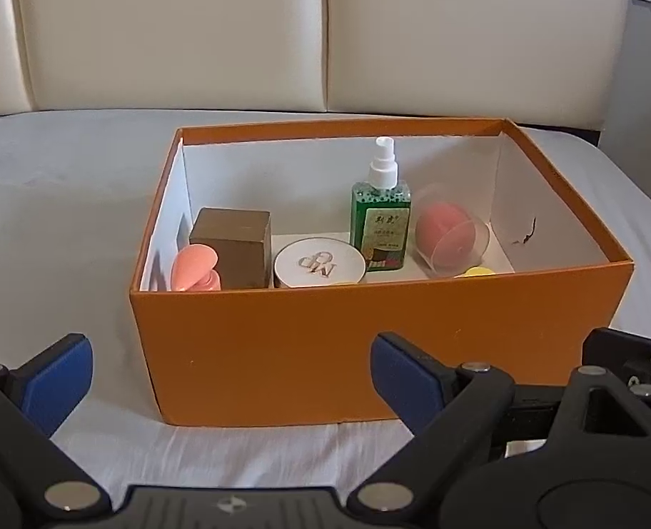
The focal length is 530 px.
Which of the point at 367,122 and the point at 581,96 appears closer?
the point at 367,122

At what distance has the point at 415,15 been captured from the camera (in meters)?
0.644

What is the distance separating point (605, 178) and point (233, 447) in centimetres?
56.8

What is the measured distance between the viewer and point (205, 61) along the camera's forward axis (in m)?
0.682

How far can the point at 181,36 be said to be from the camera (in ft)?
2.165

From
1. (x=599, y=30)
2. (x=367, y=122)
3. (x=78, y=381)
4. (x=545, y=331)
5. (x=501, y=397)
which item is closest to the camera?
(x=501, y=397)

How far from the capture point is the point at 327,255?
0.419m

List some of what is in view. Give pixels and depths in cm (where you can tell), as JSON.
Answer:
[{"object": "round white compact", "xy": [320, 263], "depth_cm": 41.2}, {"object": "open orange box", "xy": [300, 350], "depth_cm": 28.3}, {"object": "green spray bottle", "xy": [380, 220], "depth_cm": 41.6}, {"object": "clear case", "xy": [447, 230]}, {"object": "brown carton", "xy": [236, 238], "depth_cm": 38.6}]

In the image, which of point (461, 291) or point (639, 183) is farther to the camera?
point (639, 183)

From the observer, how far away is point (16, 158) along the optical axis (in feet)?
1.996

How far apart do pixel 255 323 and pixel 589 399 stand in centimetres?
19.7

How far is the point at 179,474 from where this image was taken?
289 millimetres

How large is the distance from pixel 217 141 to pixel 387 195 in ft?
0.472

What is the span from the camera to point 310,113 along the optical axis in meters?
0.738

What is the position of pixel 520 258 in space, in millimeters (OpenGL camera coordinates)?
(168, 2, -437)

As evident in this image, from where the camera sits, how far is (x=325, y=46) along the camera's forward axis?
0.678 m

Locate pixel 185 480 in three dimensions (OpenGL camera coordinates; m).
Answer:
(-0.076, -0.128, -0.286)

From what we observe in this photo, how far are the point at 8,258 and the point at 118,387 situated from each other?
0.208m
